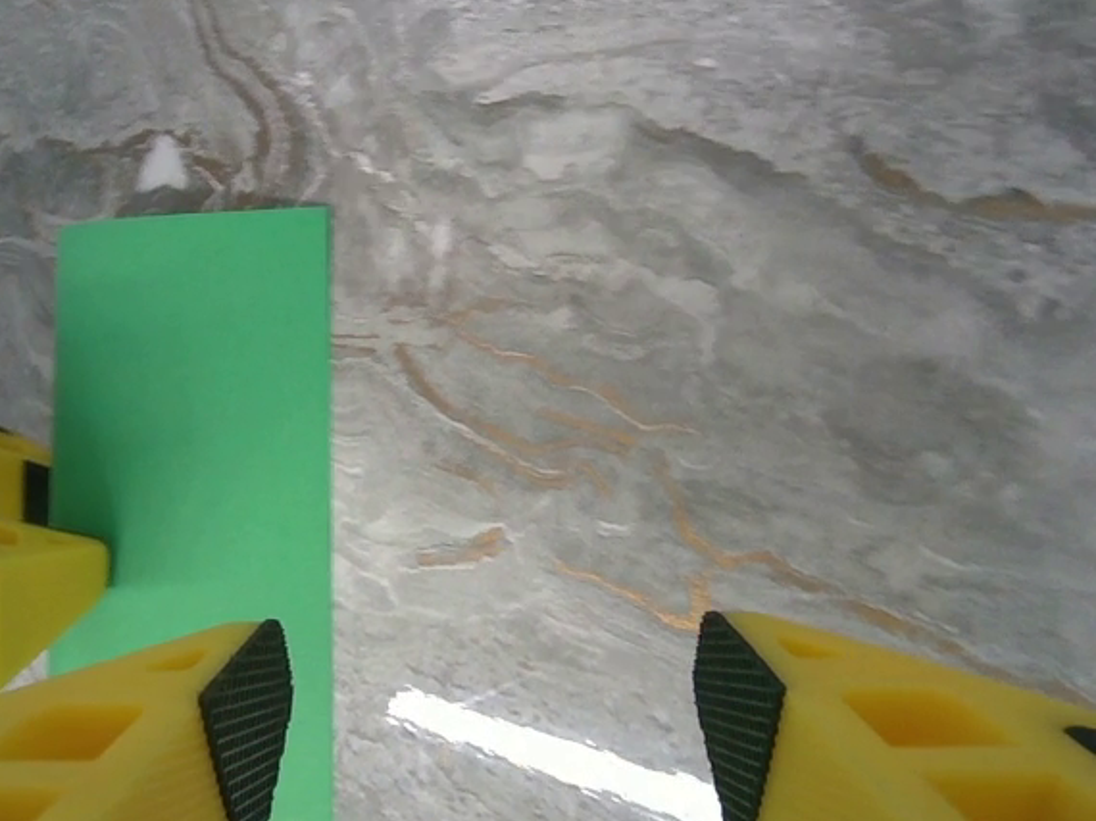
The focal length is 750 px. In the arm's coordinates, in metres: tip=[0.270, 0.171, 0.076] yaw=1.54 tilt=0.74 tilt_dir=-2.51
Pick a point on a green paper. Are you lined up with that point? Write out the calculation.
Green paper: at (193, 400)
Going straight down, the gripper lands at: (650, 577)
Error right in the picture ≈ -0.123 m
Error up in the picture ≈ 0.041 m
Picture right, in the arm's axes = (cos(yaw), sin(yaw)) = (cos(1.54), sin(1.54)) = (0.031, 1.000)
Picture up, in the arm's axes = (-sin(yaw), cos(yaw)) = (-1.000, 0.031)
Move = error right × picture right + error up × picture up = -0.123 × (0.031, 1.000) + 0.041 × (-1.000, 0.031) = (-0.045, -0.122) m
Target = tip + move = (0.270, 0.171) + (-0.045, -0.122) = (0.225, 0.049) m
Length of the move = √((-0.045)² + (-0.122)²) = 0.130 m
Lined up (within 0.02 m)? 0.130 ≥ 0.02, so no
